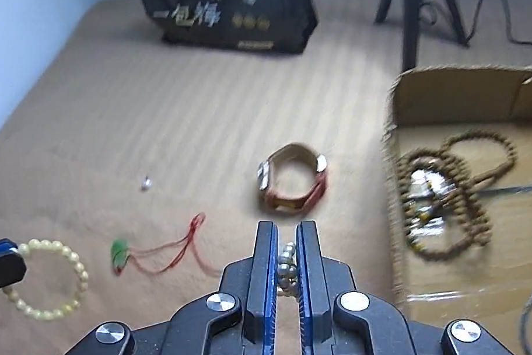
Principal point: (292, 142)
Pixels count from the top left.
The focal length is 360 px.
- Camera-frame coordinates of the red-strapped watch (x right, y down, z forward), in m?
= (0.008, 0.012, 0.321)
